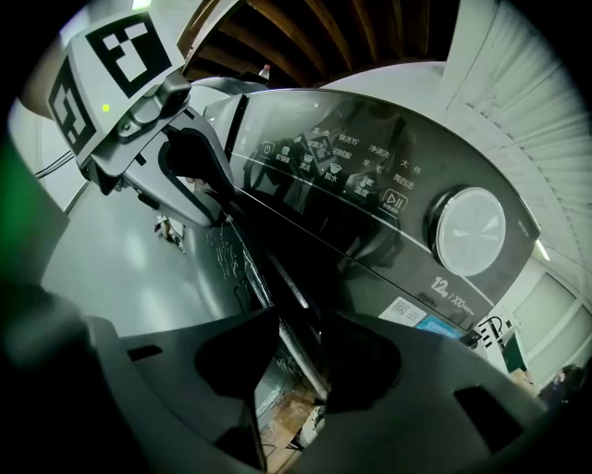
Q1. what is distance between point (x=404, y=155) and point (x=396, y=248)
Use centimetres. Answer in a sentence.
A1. From point (x=404, y=155) to point (x=396, y=248) it is 7.5 centimetres.

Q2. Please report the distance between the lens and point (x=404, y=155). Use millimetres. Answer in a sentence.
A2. In this image, the depth of point (x=404, y=155) is roughly 82 millimetres.

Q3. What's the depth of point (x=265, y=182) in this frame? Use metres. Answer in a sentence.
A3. From the lens, point (x=265, y=182) is about 0.159 metres away.

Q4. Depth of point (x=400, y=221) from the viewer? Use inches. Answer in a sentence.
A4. Point (x=400, y=221) appears at a camera distance of 3.8 inches.

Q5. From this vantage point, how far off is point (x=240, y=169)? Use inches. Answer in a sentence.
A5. The distance between the lens and point (x=240, y=169) is 7.1 inches.

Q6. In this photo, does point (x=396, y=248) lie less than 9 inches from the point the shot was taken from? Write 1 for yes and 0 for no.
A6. 1

